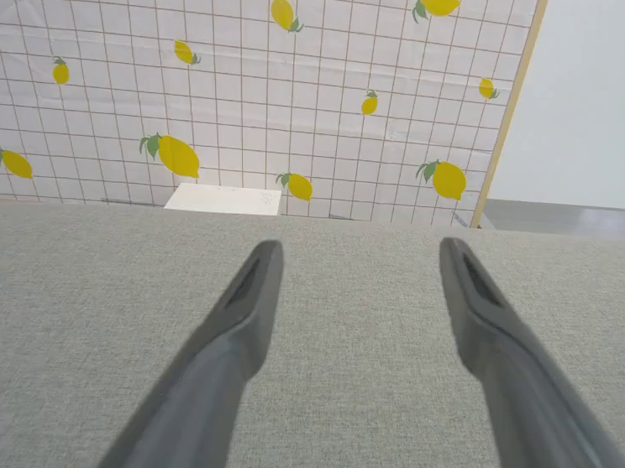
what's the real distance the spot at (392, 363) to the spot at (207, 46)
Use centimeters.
71.9 centimeters.

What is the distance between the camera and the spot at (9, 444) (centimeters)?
20.4 centimeters.

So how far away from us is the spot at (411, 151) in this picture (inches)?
34.5 inches.

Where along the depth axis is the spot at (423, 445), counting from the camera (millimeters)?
209 millimeters.

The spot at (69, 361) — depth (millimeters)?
247 millimeters.

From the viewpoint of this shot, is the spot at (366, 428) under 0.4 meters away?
Yes.

